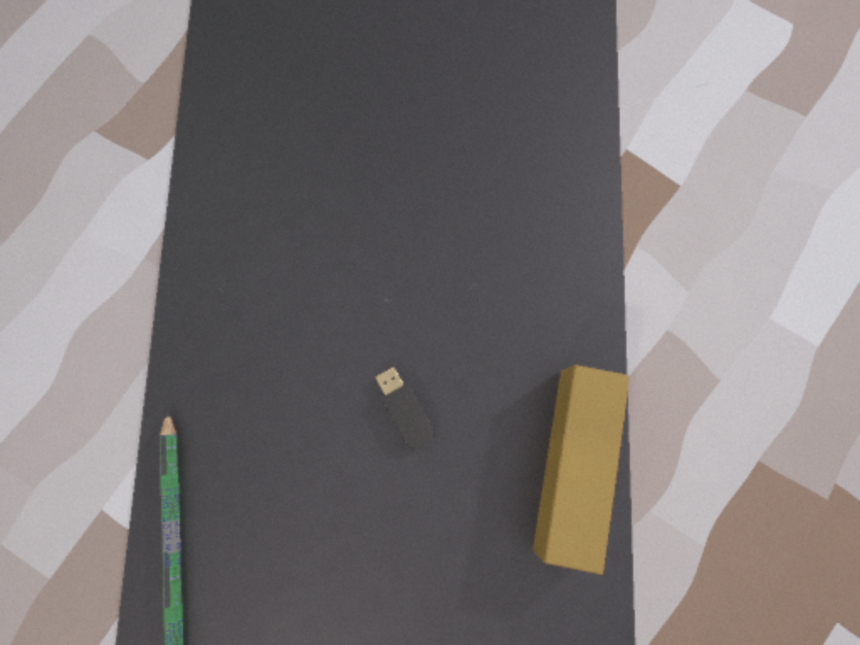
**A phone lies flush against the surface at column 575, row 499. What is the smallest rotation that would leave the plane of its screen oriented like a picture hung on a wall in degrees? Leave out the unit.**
90

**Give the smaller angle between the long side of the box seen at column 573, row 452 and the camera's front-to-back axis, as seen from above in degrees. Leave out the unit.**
11

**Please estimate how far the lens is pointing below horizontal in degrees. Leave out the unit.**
80

